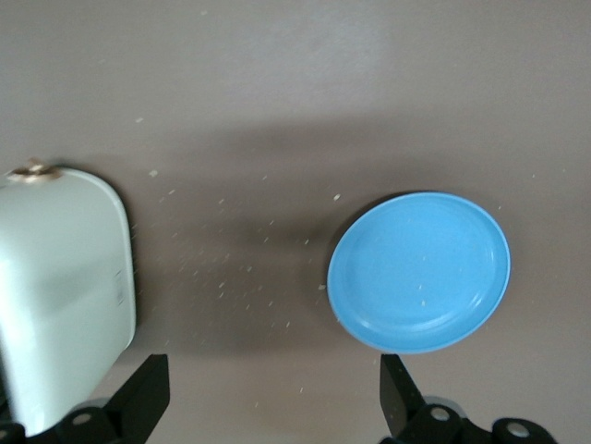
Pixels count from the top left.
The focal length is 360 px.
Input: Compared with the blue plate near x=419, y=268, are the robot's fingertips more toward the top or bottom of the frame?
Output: Bottom.
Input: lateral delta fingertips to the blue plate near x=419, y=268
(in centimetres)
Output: Right 14.8 cm.
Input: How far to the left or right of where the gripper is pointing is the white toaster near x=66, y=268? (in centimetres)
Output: Left 18.1 cm.
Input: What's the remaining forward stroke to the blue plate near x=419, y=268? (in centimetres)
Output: Approx. 24.4 cm.
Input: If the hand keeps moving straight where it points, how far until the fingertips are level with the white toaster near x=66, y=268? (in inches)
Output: Approx. 5.1 in.
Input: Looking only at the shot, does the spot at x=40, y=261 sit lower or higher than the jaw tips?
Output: Higher.
